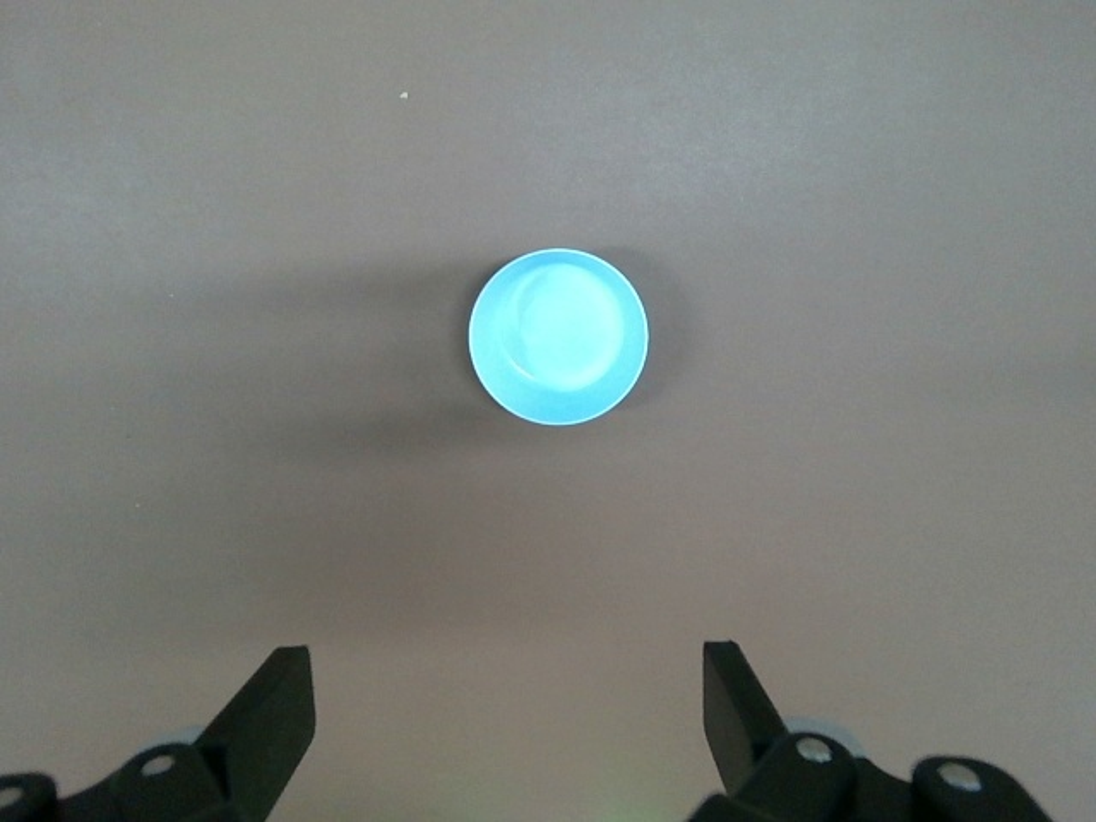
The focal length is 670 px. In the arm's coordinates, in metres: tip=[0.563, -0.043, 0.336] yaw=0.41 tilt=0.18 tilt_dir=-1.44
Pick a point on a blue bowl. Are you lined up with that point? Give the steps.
Blue bowl: at (560, 336)
Where the gripper would land: (555, 360)
Gap right in the image ≈ 0.004 m
Gap up in the image ≈ 0.018 m
Image right, in the arm's axes = (cos(yaw), sin(yaw)) = (cos(0.41), sin(0.41)) = (0.917, 0.399)
Image up, in the arm's axes = (-sin(yaw), cos(yaw)) = (-0.399, 0.917)
Move = gap right × image right + gap up × image up = 0.004 × (0.917, 0.399) + 0.018 × (-0.399, 0.917) = (-0.004, 0.018) m
Target = tip + move = (0.563, -0.043) + (-0.004, 0.018) = (0.559, -0.025) m
Length of the move = √((-0.004)² + 0.018²) = 0.018 m
Lined up (within 0.02 m)? 0.018 < 0.02, so yes
